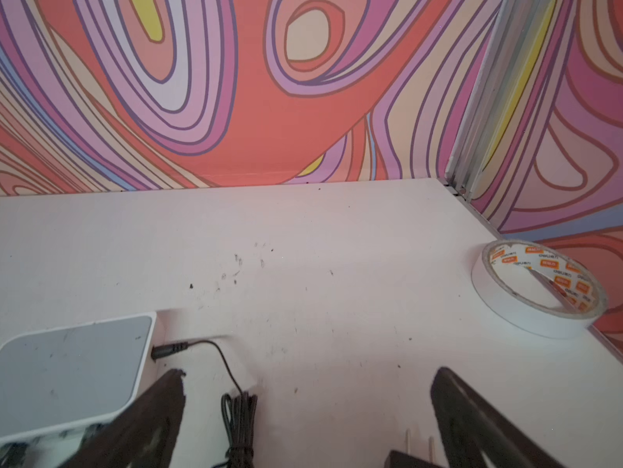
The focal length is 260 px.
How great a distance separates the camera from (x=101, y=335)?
190 mm

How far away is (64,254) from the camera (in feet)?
0.93

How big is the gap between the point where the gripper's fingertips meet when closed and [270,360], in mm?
115

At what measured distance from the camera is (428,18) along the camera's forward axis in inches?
13.43

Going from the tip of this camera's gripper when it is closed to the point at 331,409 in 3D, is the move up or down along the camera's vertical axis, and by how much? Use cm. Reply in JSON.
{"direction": "down", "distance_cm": 5.9}

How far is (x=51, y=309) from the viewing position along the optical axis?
22.9 cm

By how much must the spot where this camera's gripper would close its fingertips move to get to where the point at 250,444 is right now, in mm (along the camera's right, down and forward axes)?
(-31, 63, 56)

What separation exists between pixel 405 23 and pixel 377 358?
378mm

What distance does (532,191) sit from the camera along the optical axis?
33.9 centimetres

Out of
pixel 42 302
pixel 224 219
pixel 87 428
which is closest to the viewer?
pixel 87 428

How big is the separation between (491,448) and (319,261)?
0.717 feet

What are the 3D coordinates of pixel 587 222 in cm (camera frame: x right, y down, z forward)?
(28.4, -1.2, 27.9)

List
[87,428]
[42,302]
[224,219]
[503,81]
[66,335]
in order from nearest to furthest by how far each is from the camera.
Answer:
[87,428]
[66,335]
[42,302]
[224,219]
[503,81]

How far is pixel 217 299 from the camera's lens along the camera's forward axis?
24.1 centimetres

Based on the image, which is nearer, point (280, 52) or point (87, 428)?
point (87, 428)

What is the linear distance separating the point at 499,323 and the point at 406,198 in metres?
0.19

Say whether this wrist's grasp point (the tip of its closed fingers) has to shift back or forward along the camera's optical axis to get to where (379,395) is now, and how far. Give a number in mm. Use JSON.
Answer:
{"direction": "forward", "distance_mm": 88}

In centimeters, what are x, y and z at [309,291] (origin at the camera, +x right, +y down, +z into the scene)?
(-0.3, 5.1, 24.9)

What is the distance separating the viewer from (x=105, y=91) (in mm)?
348

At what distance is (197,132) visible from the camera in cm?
38.8

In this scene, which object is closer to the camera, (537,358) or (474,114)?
(537,358)

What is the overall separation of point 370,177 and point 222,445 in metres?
0.40

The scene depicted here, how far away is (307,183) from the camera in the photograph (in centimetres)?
44.8

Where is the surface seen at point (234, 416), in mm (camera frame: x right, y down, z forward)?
(-47, 105, 160)

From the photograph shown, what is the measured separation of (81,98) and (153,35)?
0.14 m

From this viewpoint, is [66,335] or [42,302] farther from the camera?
[42,302]

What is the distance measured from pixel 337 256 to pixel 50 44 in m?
0.43
